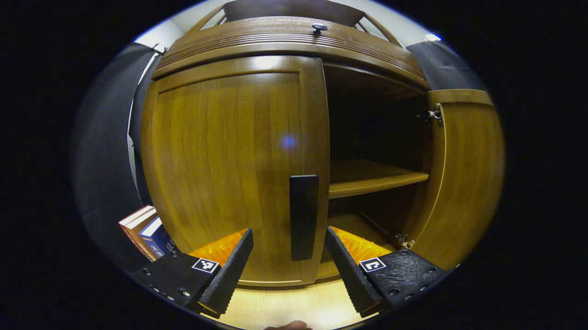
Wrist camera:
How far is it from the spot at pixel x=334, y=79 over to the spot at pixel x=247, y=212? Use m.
Between the spot at pixel x=334, y=79 and the spot at pixel x=247, y=212, the distance is 0.28 meters.
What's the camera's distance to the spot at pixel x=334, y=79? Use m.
The spot at pixel x=334, y=79 has a depth from the camera of 0.21 meters.
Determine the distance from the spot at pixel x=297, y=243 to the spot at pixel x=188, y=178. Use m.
The spot at pixel x=297, y=243 and the spot at pixel x=188, y=178 are 0.17 meters apart.
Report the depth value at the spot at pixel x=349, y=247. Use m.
From the lens, the spot at pixel x=349, y=247 is about 0.10 meters away.
